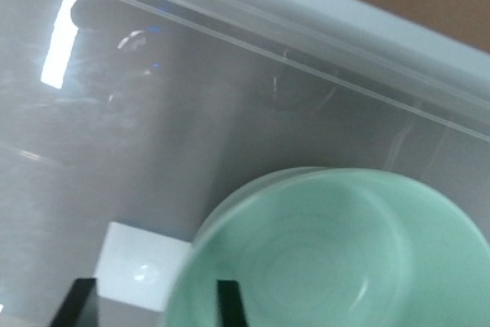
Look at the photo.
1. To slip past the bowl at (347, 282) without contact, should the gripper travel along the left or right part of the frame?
left
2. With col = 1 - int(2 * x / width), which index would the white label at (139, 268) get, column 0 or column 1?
column 1
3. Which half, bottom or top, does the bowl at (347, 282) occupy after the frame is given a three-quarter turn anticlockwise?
bottom
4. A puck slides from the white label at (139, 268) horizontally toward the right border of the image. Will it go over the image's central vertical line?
yes
